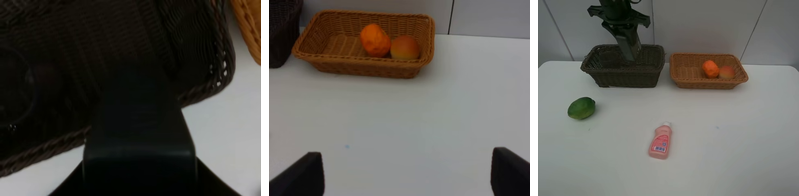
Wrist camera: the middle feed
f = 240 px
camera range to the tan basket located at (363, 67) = 48.1 centimeters
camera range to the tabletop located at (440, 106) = 44.7 centimeters
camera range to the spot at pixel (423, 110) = 44.1 centimeters
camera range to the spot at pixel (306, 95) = 47.6 centimeters
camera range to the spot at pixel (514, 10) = 55.0 centimeters
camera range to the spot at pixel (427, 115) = 43.3 centimeters
